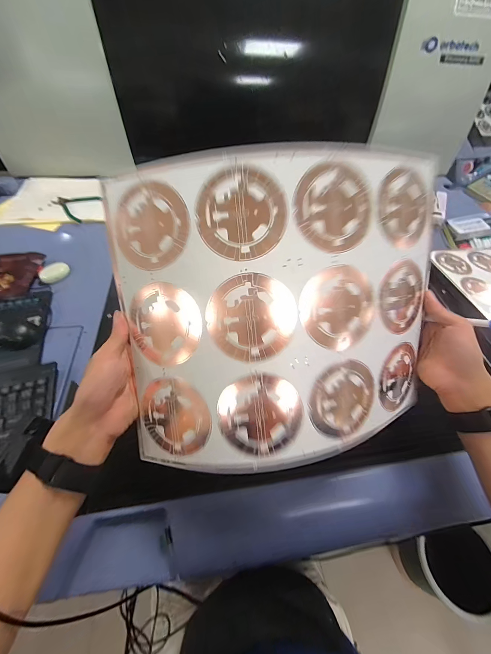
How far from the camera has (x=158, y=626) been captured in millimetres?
540

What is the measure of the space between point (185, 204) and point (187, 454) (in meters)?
0.271

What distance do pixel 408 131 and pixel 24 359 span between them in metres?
1.264

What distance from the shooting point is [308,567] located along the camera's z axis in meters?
0.551

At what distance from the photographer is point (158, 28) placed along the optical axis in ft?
2.376

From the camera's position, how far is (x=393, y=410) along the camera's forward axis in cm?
35.7

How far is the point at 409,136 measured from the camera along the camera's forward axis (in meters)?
0.883

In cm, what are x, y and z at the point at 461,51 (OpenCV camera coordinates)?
(62.7, -80.2, 70.5)

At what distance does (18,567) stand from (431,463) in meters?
0.497

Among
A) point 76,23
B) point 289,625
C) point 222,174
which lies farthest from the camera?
point 76,23

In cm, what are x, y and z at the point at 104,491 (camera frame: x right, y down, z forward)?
(-19.8, 22.7, 41.0)

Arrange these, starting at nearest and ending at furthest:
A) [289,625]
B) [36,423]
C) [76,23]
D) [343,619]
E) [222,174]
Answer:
[222,174] → [36,423] → [289,625] → [343,619] → [76,23]

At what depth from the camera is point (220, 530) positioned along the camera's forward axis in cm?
43.5

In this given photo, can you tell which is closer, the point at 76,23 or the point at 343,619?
the point at 343,619

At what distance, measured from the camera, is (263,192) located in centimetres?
25.7

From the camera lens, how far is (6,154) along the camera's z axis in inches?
30.54

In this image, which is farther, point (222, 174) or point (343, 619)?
point (343, 619)

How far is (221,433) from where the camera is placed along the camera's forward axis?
304 millimetres

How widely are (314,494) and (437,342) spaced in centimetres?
32.4

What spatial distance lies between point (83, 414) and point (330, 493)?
40.9 cm

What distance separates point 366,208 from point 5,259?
2.520ft

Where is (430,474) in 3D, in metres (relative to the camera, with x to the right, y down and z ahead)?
(0.275, 0.215, 0.412)

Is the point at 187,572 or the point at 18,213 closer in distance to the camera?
the point at 187,572
